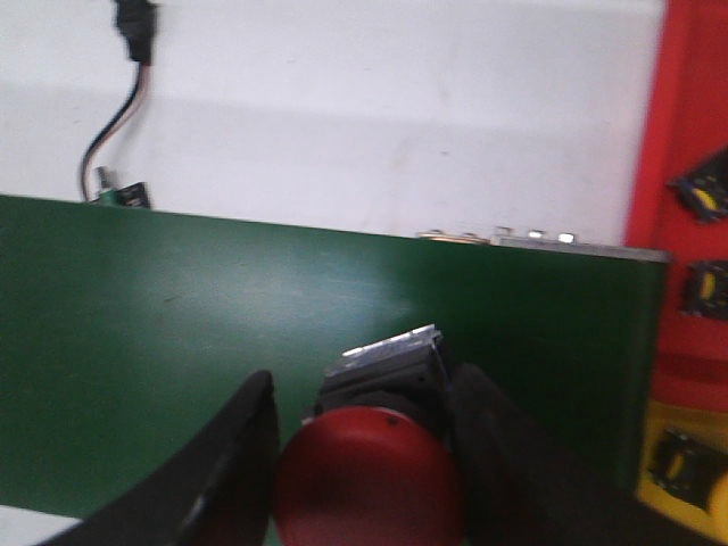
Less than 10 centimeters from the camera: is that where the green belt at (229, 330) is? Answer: Nope
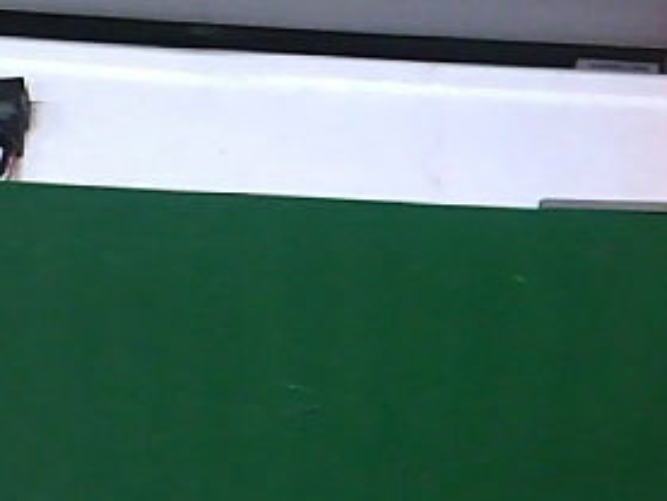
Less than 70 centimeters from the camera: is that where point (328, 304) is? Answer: Yep
